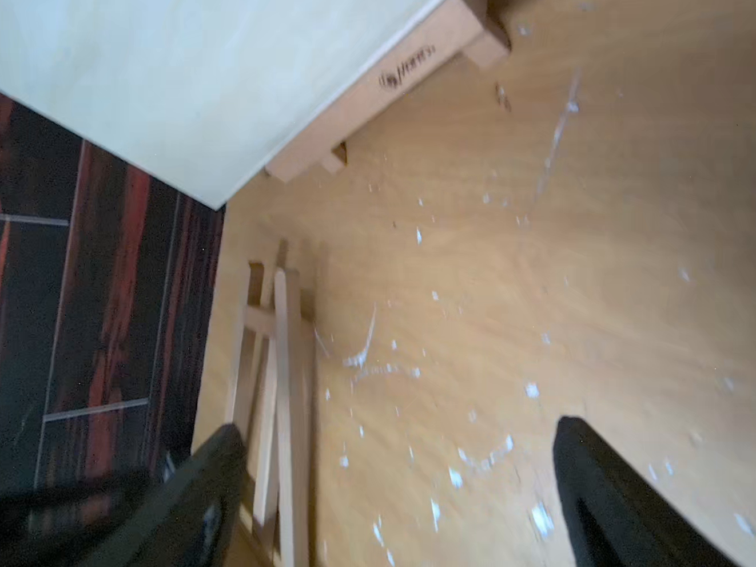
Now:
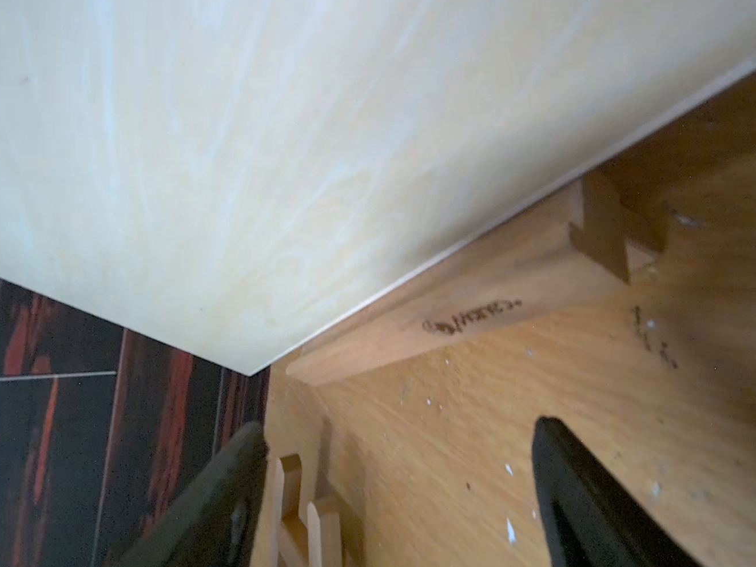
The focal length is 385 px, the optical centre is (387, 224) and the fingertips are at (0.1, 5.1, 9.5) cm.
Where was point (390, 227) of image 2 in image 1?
[365, 14]
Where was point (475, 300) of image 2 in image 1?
[411, 49]
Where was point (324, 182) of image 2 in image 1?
out of view
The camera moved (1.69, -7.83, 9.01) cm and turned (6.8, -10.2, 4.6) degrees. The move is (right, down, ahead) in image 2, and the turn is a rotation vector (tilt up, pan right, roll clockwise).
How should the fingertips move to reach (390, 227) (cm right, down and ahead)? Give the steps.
Match in image 1: (365, 14)
Lens distortion: small, but non-square pixels can throw off triangulation
Depth ≈ 12.6 cm
Right of the camera = (x - centre x) × depth / focal length = (390 - 387) × 12.6 / 385 = 0.1 cm
Down from the camera = (y - centre y) × depth / focal length = (227 - 224) × 12.6 / 385 = 0.1 cm
From the fingertips = (right, down, depth) - fingertips = (0.1, 0.1, 12.6) - (0.1, 5.1, 9.5) = (0.0, -5.0, 3.1) cm
Is that point where the fingertips would close? no
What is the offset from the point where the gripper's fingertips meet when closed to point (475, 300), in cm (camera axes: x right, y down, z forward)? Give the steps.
Match in image 1: (411, 49)
Lens distortion: small, but non-square pixels can throw off triangulation
Depth ≈ 10.4 cm
Right of the camera ≈ 2.4 cm
Down from the camera ≈ 1.9 cm
From the fingertips = (right, down, depth) - fingertips = (2.4, 1.9, 10.4) - (0.1, 5.1, 9.5) = (2.3, -3.2, 0.9) cm
Is that point where the fingertips would close? no
